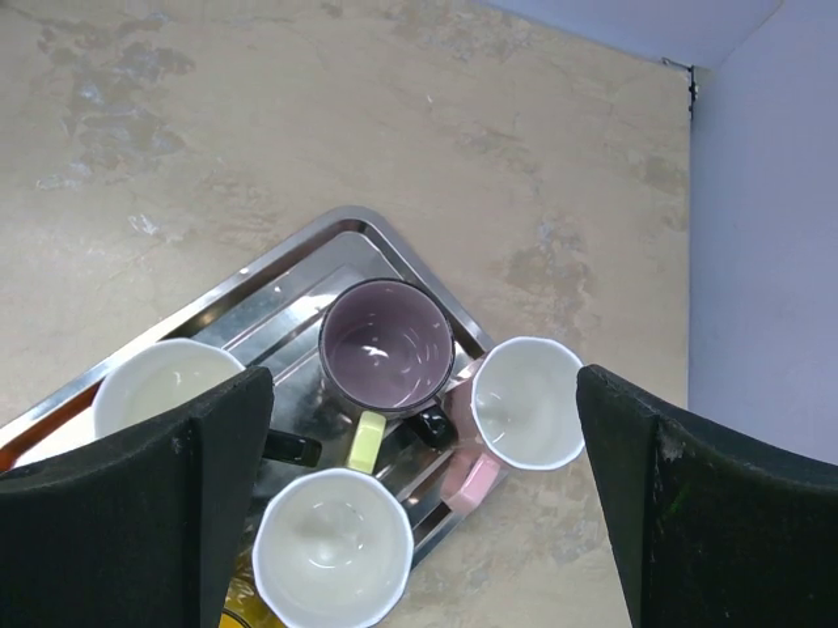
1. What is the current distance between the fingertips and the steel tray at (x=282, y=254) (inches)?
approximately 11.9 inches
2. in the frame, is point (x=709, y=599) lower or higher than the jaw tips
lower
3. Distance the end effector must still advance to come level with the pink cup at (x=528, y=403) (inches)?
approximately 4.2 inches
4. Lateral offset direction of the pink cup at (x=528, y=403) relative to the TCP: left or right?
right
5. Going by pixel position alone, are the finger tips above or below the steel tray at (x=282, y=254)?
below
